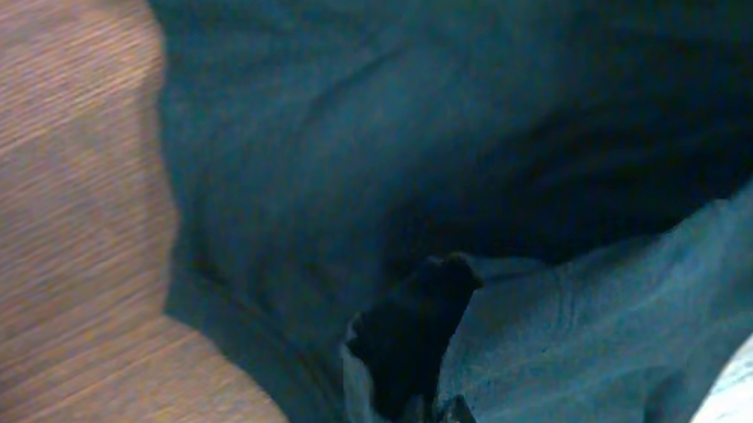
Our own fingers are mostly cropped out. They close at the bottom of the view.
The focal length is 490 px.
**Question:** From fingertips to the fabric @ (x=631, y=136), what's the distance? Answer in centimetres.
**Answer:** 17

